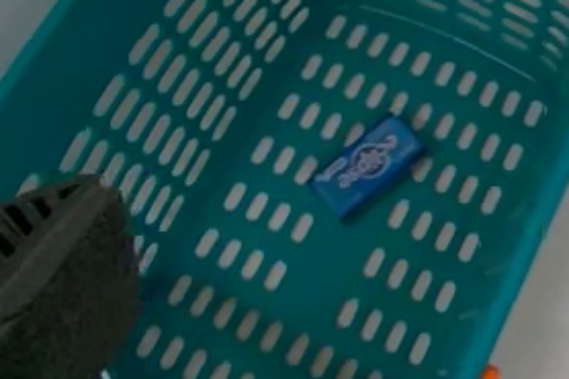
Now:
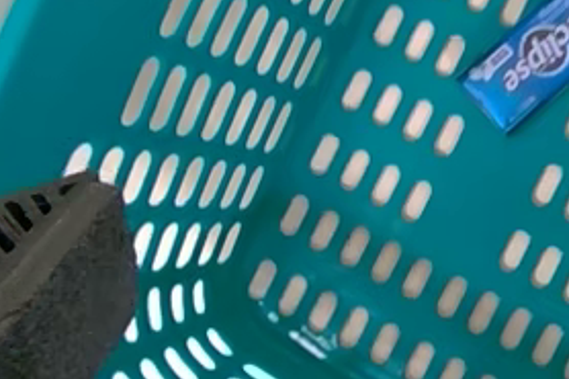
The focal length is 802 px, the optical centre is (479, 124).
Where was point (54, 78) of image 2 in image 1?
[24, 122]
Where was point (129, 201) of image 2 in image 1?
hidden
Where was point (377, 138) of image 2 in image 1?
[247, 230]
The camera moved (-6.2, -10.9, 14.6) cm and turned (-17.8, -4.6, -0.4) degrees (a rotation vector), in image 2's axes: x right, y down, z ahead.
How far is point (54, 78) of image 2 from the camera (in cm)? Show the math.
Same point in image 1: (24, 122)
Lens distortion: small
With the camera's turn undone = (24, 122) rotated by (17.8, 4.6, 0.4) degrees = (87, -133)
Parallax in y = -133 − 78 = -211 px
Pixels from centre = -133 − 124 = -257 px
Depth = (focal length × move down − pixels from centre × move ahead) / parallax = (802 × (-10.9) − (-257) × 14.6) / (-211) = (-8741.8 − (-3752.2)) / (-211) = -4989.6 / (-211) = 23.6 cm
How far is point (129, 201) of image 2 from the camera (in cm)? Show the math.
Same point in image 1: hidden, so can't triangulate
Depth ≈ 30.2 cm
